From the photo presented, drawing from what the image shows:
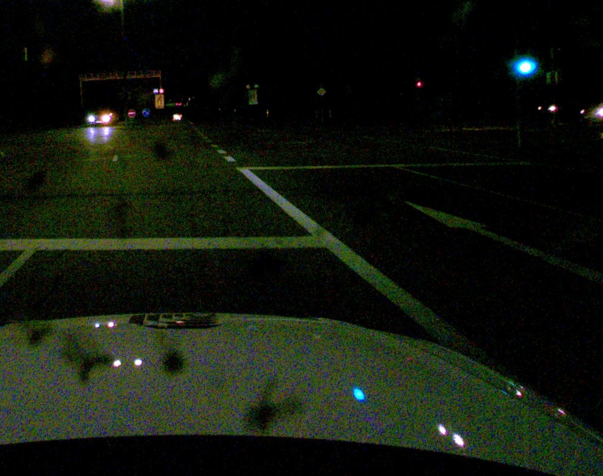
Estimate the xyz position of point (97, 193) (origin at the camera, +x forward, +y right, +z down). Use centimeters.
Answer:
(937, -362, -68)

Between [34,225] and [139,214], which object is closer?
[34,225]

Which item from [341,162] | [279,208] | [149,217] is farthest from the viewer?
[341,162]

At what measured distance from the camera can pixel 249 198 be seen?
9231 mm

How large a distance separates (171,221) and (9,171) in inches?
309

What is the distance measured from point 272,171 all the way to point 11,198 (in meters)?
6.22

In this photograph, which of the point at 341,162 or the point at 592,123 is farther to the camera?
the point at 592,123

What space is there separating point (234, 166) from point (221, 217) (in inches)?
264

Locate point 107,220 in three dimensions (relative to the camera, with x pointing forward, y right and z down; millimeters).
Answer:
(7250, -2618, -159)

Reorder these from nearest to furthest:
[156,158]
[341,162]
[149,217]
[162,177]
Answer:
[149,217], [162,177], [341,162], [156,158]

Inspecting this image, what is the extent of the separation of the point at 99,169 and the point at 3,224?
22.0 feet

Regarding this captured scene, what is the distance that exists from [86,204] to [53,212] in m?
0.78

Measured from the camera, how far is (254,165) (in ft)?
46.7

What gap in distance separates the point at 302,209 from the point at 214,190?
242 centimetres

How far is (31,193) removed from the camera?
942 cm

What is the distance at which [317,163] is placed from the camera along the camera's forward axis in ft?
48.4

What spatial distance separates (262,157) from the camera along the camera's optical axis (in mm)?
16575

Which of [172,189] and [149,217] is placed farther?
[172,189]

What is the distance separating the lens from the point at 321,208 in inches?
335

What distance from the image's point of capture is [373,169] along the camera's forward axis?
13.6m

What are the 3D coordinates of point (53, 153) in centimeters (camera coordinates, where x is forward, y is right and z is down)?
(1785, -868, -268)

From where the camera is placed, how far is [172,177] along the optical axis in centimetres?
1177

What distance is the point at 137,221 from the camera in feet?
23.9
